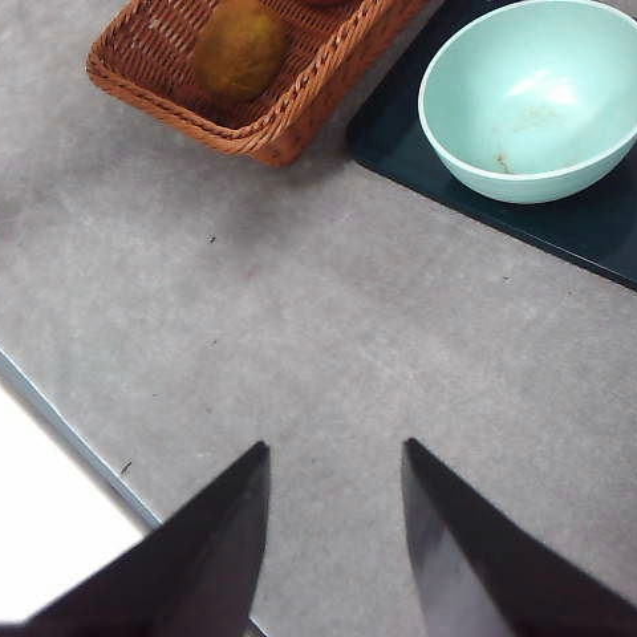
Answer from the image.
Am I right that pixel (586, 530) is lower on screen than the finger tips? Yes.
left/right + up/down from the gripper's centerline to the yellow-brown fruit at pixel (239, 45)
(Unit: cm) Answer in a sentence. The offset is 6.2 cm to the left and 9.5 cm up.
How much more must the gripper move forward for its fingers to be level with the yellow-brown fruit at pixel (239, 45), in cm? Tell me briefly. 33.2 cm ahead.
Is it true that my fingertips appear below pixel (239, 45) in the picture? Yes.
